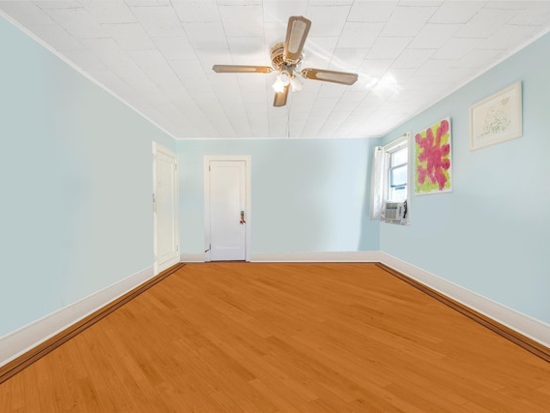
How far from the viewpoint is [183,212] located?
530 centimetres

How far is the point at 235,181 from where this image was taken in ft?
17.5

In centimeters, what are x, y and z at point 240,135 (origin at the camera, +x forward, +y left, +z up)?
(510, 70, 142)

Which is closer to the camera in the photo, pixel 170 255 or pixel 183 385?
pixel 183 385

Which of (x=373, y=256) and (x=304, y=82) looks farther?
(x=373, y=256)

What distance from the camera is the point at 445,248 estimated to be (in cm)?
335

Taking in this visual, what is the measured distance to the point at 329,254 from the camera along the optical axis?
17.4ft

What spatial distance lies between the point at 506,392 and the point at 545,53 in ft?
8.48

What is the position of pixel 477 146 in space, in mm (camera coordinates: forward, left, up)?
(2781, -2229, 659)

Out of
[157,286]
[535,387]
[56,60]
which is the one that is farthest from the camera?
[157,286]

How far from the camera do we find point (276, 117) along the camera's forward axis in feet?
13.2

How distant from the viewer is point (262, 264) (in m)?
5.09

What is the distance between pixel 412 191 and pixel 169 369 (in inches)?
160

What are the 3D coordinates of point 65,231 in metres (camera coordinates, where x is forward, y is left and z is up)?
(2.38, 1.98, -0.24)

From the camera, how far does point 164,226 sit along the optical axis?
4.61 meters

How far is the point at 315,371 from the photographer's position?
173cm

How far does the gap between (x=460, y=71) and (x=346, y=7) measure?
5.68 ft

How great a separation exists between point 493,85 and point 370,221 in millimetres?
3160

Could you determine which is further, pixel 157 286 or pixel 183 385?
pixel 157 286

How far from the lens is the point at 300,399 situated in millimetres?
1474

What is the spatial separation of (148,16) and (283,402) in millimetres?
2745

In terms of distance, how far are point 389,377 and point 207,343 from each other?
4.55ft

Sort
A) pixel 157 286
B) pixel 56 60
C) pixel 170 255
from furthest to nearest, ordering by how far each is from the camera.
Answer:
pixel 170 255 → pixel 157 286 → pixel 56 60
